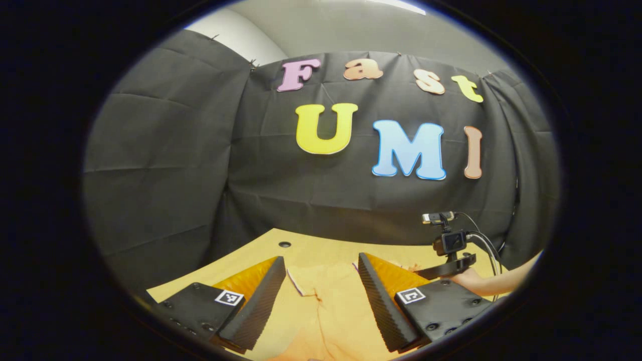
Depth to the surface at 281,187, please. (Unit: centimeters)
90.6
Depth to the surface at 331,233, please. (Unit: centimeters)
80.1
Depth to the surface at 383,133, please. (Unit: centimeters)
75.3
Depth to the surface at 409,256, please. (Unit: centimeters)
55.2
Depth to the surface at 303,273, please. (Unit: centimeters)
47.2
